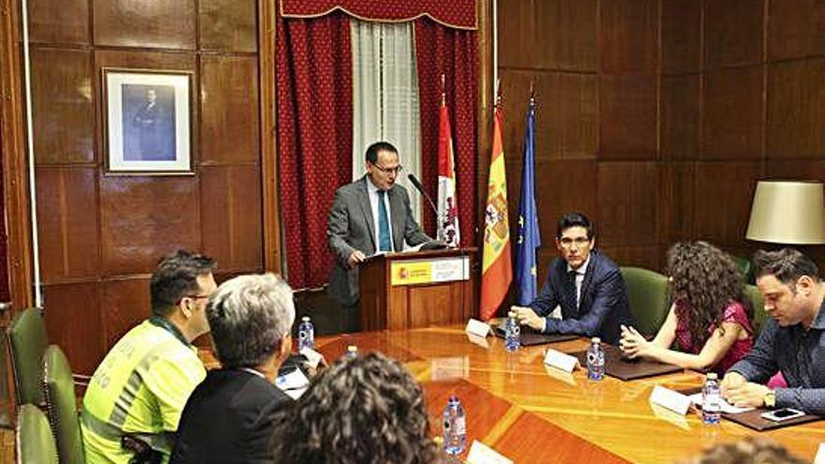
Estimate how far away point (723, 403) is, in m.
2.466
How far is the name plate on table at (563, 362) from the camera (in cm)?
302.0
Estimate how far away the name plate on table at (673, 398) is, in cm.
250.6
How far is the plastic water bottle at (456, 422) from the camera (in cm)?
224.6
